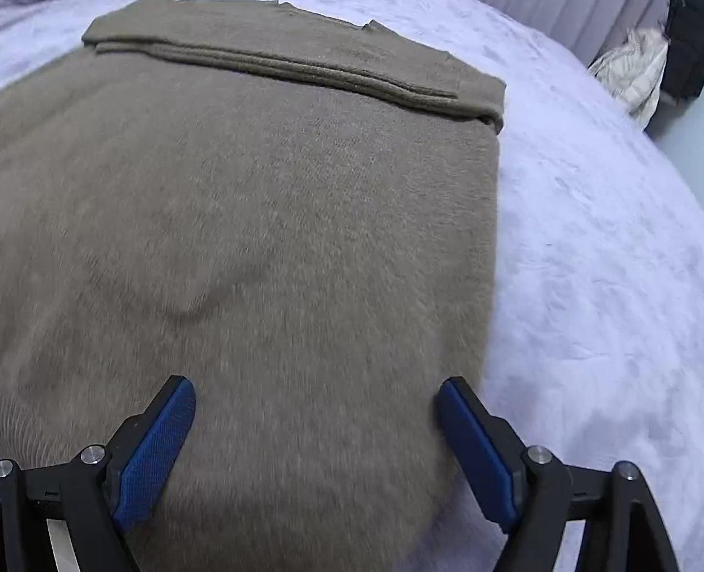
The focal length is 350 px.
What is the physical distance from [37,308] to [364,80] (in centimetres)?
24.0

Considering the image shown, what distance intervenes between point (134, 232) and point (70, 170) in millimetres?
64

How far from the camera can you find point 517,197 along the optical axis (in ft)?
0.644

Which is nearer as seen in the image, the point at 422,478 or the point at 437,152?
the point at 422,478

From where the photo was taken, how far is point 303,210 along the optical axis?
0.145 meters

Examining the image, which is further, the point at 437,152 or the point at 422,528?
the point at 437,152

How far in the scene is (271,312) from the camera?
119 mm

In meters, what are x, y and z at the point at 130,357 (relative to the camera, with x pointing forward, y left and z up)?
(0.099, 0.073, -0.024)

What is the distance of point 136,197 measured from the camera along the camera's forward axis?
5.05 inches

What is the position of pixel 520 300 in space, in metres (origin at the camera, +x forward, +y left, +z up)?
(0.146, -0.076, -0.006)

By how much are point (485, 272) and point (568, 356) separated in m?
0.056

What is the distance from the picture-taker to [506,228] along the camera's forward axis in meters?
0.173

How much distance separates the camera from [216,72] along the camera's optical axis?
0.699ft

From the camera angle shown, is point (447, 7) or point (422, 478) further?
point (447, 7)

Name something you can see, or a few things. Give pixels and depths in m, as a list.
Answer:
- lilac blanket (611, 254): 0.199 m
- olive sweater (221, 218): 0.133 m

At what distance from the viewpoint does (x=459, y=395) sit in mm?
102

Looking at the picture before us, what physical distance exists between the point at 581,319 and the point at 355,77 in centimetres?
21.1

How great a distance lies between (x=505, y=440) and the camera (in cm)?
8.0
